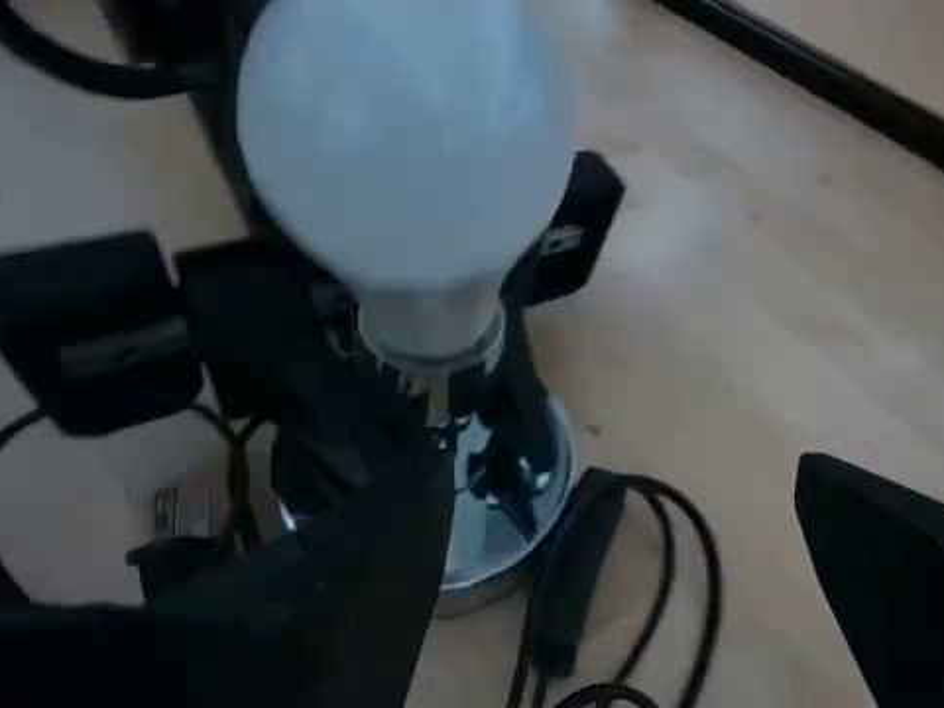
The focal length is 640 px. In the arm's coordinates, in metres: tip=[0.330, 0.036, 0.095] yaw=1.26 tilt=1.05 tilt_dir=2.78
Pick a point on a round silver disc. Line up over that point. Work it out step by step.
Round silver disc: at (528, 531)
Going straight down, the gripper lands at: (567, 642)
Gap right in the picture ≈ -0.014 m
Gap up in the picture ≈ 0.030 m
Picture right, in the arm's axes = (cos(yaw), sin(yaw)) = (cos(1.26), sin(1.26)) = (0.306, 0.952)
Picture up, in the arm's axes = (-sin(yaw), cos(yaw)) = (-0.952, 0.306)
Move = gap right × picture right + gap up × picture up = -0.014 × (0.306, 0.952) + 0.030 × (-0.952, 0.306) = (-0.033, -0.004) m
Goal = tip + move = (0.330, 0.036) + (-0.033, -0.004) = (0.297, 0.032) m
Distance to move = √((-0.033)² + (-0.004)²) = 0.033 m
Lined up to begin with (within 0.02 m)? 0.033 ≥ 0.02, so no
